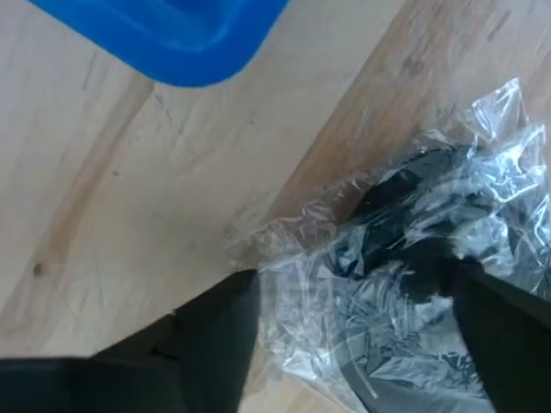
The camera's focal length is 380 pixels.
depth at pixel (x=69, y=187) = 4.0 in
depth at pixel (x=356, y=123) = 4.2 in
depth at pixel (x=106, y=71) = 3.7 in
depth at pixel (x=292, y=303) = 4.4 in
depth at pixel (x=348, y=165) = 4.3 in
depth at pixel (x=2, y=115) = 3.7 in
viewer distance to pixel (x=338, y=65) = 3.9 in
